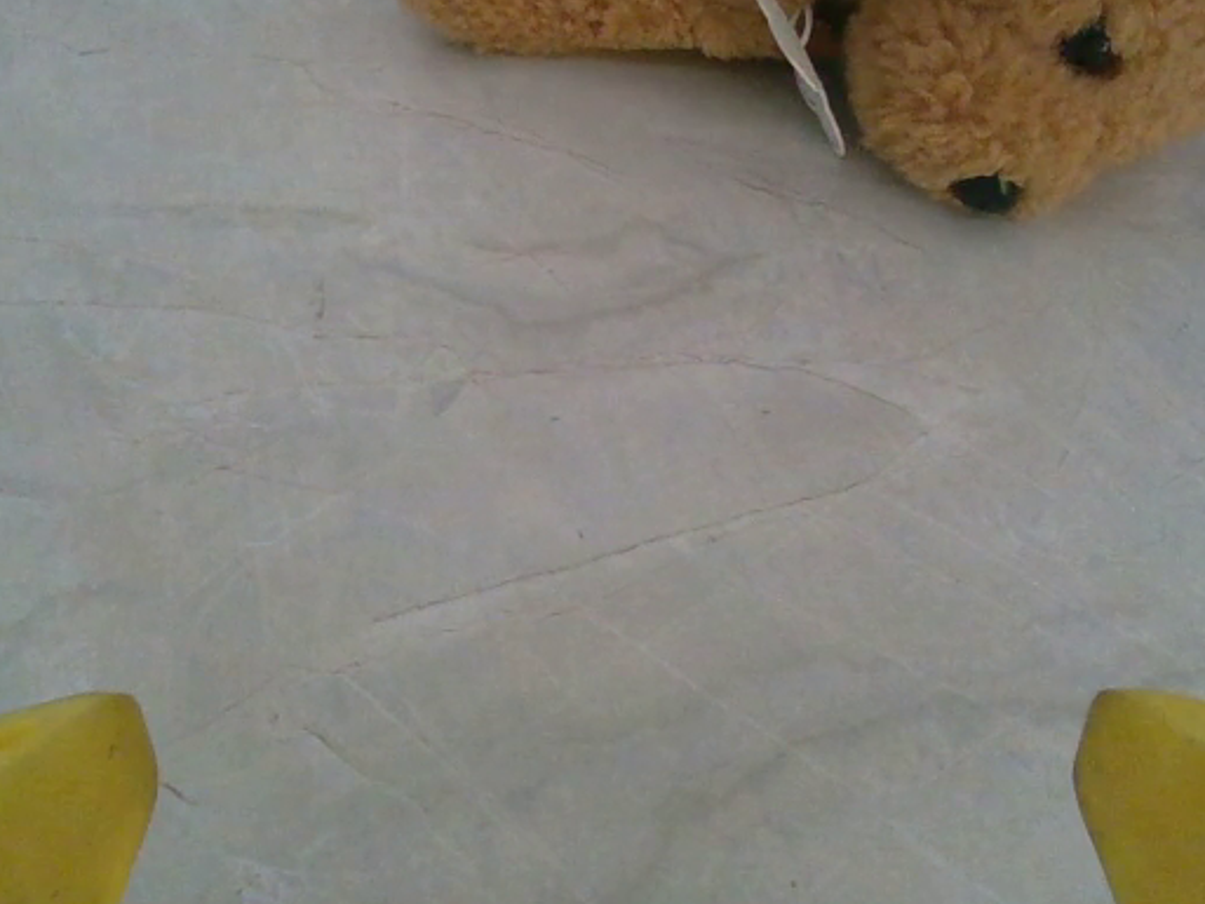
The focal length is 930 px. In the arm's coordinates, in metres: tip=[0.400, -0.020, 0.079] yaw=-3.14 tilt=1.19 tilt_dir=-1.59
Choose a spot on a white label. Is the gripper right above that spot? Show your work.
White label: at (792, 31)
Spot straight below the gripper: (589, 899)
Gap right in the picture ≈ 0.046 m
Gap up in the picture ≈ 0.179 m
Picture right, in the arm's axes = (cos(yaw), sin(yaw)) = (cos(-3.14), sin(-3.14)) = (-1.000, -0.002)
Picture up, in the arm's axes = (-sin(yaw), cos(yaw)) = (0.002, -1.000)
Move = gap right * picture right + gap up * picture up = 0.046 * (-1.000, -0.002) + 0.179 * (0.002, -1.000) = (-0.046, -0.179) m
Target = tip + move = (0.400, -0.020) + (-0.046, -0.179) = (0.354, -0.199) m
Length of the move = sqrt((-0.046)^2 + (-0.179)^2) = 0.185 m
Lined up (within 0.02 m)? 0.185 >= 0.02, so no
